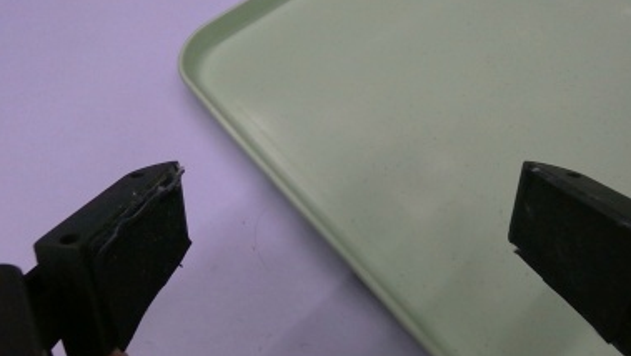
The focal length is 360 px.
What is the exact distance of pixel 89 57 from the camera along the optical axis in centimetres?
22.9

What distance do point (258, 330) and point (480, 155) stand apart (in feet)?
0.385

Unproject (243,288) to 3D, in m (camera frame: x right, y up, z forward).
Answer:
(-0.028, -0.044, 0.144)

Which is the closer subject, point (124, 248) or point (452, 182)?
point (124, 248)

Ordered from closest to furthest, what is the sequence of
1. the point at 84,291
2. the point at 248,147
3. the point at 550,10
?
the point at 84,291 < the point at 248,147 < the point at 550,10

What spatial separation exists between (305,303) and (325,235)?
27mm

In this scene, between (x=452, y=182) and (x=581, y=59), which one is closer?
(x=452, y=182)

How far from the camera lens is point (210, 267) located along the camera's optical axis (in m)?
0.150

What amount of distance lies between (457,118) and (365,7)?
9.6cm

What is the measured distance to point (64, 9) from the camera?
26.0 cm

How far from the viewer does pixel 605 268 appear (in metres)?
0.068

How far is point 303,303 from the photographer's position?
0.456 ft

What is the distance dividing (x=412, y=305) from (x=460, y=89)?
10.8 cm

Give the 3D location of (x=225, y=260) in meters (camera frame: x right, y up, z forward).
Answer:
(-0.037, -0.034, 0.151)

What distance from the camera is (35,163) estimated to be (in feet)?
0.621

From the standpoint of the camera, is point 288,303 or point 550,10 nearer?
point 288,303

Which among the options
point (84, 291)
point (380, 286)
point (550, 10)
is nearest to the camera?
point (84, 291)

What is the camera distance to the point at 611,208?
0.068m

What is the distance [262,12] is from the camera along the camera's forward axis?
22.1cm

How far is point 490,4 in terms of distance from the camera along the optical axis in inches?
8.07

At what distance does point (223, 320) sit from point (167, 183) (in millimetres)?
76

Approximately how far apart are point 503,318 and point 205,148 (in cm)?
14.8

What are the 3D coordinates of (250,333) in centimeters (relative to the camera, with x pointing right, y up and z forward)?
(-2.4, -5.8, 13.6)
